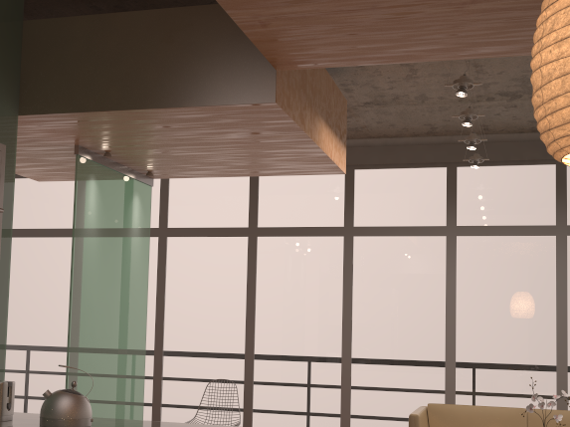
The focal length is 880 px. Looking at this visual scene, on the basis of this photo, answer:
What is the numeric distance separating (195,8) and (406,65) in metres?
2.21

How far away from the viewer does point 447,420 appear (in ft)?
24.1

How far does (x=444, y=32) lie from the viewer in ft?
13.5

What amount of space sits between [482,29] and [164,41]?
179 centimetres

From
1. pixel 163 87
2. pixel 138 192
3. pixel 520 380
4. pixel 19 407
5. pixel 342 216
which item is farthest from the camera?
pixel 19 407

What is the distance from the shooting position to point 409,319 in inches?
345

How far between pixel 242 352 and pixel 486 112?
11.3 ft

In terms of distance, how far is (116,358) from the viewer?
21.1 ft

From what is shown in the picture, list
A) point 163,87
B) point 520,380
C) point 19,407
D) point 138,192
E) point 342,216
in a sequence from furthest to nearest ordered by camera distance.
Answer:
1. point 19,407
2. point 342,216
3. point 520,380
4. point 138,192
5. point 163,87

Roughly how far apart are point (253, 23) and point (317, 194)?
520cm

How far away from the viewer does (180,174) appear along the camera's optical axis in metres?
6.95

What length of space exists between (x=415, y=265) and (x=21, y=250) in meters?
4.46

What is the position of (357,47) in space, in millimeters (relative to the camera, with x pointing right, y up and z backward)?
(351, 807, -4350)

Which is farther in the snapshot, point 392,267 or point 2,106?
point 392,267

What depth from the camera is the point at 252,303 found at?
916 cm

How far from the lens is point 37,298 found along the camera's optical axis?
9.79 m

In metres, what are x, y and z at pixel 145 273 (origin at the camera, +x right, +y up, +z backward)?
(-1.12, -0.48, -7.00)

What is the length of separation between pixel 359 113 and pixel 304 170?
5.33ft

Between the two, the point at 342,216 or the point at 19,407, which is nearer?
the point at 342,216

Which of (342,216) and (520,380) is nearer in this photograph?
(520,380)

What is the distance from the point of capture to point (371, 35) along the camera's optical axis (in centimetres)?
418

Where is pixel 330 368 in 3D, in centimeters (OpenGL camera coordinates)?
(46, -157, -888)

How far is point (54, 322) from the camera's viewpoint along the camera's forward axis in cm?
969
